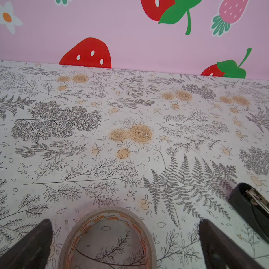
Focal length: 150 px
Give me the depth of the surface at (x=264, y=83).

47.6 cm

Find the distance between the surface at (x=103, y=201) and the camera.

19.2 cm

Give me the depth of the surface at (x=237, y=117).

34.6 cm

The surface at (x=49, y=155) or the surface at (x=119, y=254): which one is nearer the camera?

the surface at (x=119, y=254)

From this vantage point, how far off is the surface at (x=7, y=98)?

30.3 cm

How far is the surface at (x=101, y=143) from me, looking through this camera?

25.4 cm

